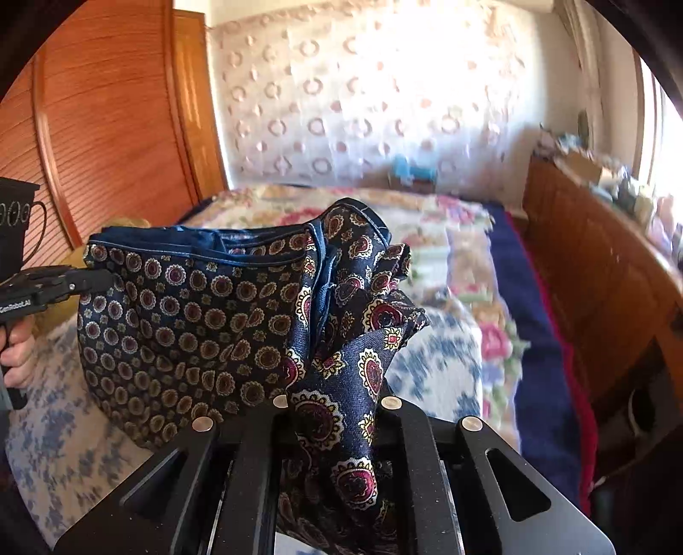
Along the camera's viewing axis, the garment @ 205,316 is 0.5 ft out.
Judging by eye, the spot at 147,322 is 0.5 ft from the camera.
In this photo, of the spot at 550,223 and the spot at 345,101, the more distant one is the spot at 345,101.
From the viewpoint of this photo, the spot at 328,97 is 4.9 ft away.
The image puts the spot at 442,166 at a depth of 5.2 ft.
